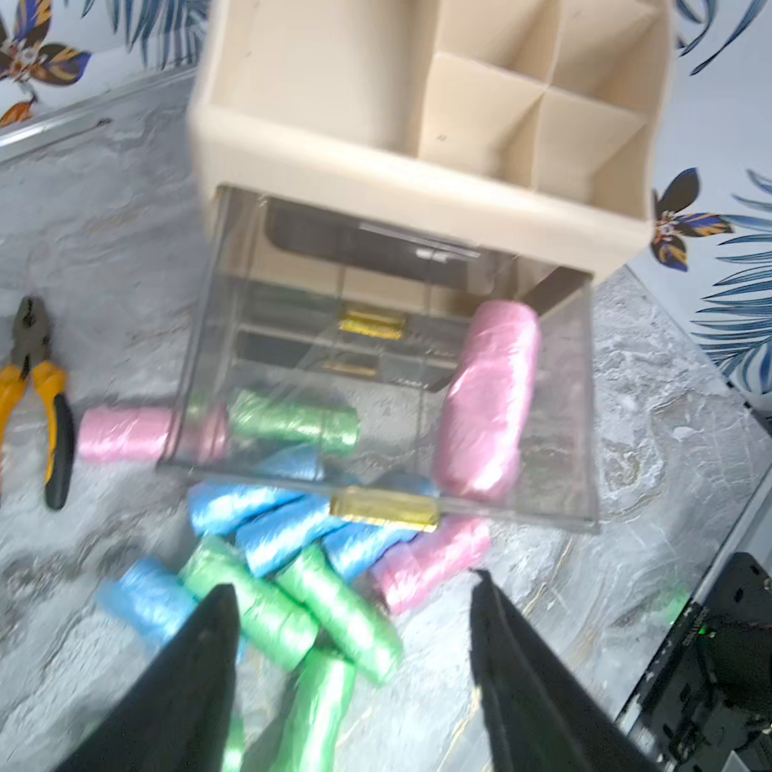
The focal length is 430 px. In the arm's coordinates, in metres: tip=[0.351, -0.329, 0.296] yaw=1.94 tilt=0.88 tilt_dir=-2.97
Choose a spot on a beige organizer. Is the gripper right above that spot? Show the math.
Beige organizer: at (455, 119)
Going straight down, the gripper lands at: (281, 571)
Gap right in the image ≈ 0.057 m
Gap up in the image ≈ 0.194 m
Image right, in the arm's axes = (cos(yaw), sin(yaw)) = (cos(1.94), sin(1.94)) = (-0.361, 0.933)
Image up, in the arm's axes = (-sin(yaw), cos(yaw)) = (-0.933, -0.361)
Move = gap right × image right + gap up × image up = 0.057 × (-0.361, 0.933) + 0.194 × (-0.933, -0.361) = (-0.202, -0.017) m
Goal = tip + move = (0.351, -0.329) + (-0.202, -0.017) = (0.149, -0.346) m
Distance to move = √((-0.202)² + (-0.017)²) = 0.203 m
Lined up (within 0.02 m)? 0.203 ≥ 0.02, so no
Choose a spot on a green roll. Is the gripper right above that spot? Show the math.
Green roll: at (365, 636)
Going straight down, the gripper lands at: (281, 571)
Gap right in the image ≈ 0.062 m
Gap up in the image ≈ -0.041 m
Image right, in the arm's axes = (cos(yaw), sin(yaw)) = (cos(1.94), sin(1.94)) = (-0.361, 0.933)
Image up, in the arm's axes = (-sin(yaw), cos(yaw)) = (-0.933, -0.361)
Move = gap right × image right + gap up × image up = 0.062 × (-0.361, 0.933) + (-0.041) × (-0.933, -0.361) = (0.016, 0.073) m
Goal = tip + move = (0.351, -0.329) + (0.016, 0.073) = (0.367, -0.256) m
Distance to move = √(0.016² + 0.073²) = 0.075 m
Lined up (within 0.02 m)? 0.075 ≥ 0.02, so no
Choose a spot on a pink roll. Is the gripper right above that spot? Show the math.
Pink roll: at (489, 395)
Going straight down, the gripper lands at: (281, 571)
Gap right in the image ≈ 0.087 m
Gap up in the image ≈ 0.080 m
Image right, in the arm's axes = (cos(yaw), sin(yaw)) = (cos(1.94), sin(1.94)) = (-0.361, 0.933)
Image up, in the arm's axes = (-sin(yaw), cos(yaw)) = (-0.933, -0.361)
Move = gap right × image right + gap up × image up = 0.087 × (-0.361, 0.933) + 0.080 × (-0.933, -0.361) = (-0.106, 0.052) m
Goal = tip + move = (0.351, -0.329) + (-0.106, 0.052) = (0.245, -0.277) m
Distance to move = √((-0.106)² + 0.052²) = 0.118 m
Lined up (within 0.02 m)? 0.118 ≥ 0.02, so no
